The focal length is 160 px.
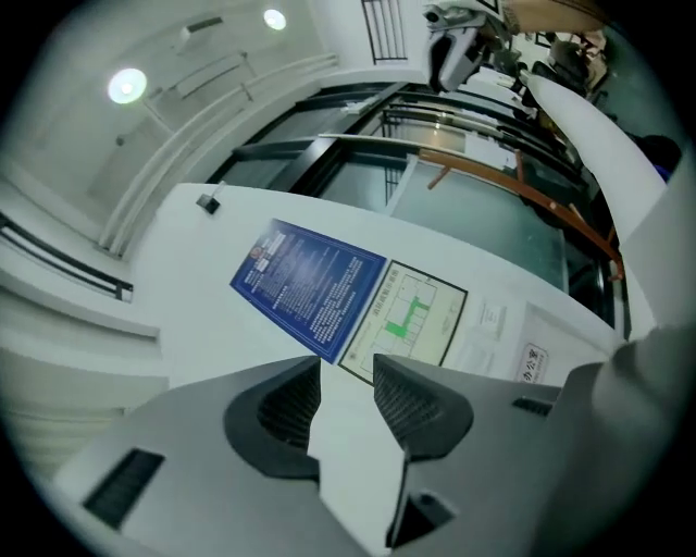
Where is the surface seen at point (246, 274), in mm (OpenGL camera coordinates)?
(-348, 2, -521)

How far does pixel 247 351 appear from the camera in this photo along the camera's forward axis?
1.397ft

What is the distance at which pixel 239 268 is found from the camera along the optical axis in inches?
21.29

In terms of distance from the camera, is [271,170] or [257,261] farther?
[271,170]

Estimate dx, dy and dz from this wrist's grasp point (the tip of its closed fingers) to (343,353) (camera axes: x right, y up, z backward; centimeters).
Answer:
(-1.7, -13.3, -26.1)

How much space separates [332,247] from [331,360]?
12.16 inches

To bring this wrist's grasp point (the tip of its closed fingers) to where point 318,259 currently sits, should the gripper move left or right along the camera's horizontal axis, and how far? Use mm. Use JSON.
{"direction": "left", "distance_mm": 92}

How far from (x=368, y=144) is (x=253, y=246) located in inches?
49.36

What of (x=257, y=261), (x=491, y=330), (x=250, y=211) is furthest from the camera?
(x=250, y=211)

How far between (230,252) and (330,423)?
68.2cm

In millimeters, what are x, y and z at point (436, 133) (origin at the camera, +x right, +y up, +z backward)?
(860, 1361, -1165)

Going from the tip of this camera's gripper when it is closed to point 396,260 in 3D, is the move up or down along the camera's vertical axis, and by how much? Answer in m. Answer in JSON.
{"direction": "up", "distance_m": 0.092}

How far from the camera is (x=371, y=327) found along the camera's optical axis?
0.38m

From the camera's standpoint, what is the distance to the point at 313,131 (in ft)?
6.08

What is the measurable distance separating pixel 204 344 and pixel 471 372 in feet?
2.73

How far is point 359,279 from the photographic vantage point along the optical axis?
1.399ft

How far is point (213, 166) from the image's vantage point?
1.82 metres

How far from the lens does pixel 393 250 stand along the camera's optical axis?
43.9cm

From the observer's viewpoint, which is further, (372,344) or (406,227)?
(406,227)

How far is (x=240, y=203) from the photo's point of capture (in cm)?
70.4

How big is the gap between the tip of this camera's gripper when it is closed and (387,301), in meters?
0.30

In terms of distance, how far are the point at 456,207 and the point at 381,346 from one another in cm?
98.6

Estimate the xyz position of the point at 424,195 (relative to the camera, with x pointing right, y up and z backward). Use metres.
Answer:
(0.505, 0.519, -0.949)

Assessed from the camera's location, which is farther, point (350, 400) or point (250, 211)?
point (250, 211)

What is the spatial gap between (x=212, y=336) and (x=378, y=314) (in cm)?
58.0

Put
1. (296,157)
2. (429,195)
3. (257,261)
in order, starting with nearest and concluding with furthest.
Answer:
(257,261)
(429,195)
(296,157)

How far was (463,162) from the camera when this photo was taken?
345 millimetres
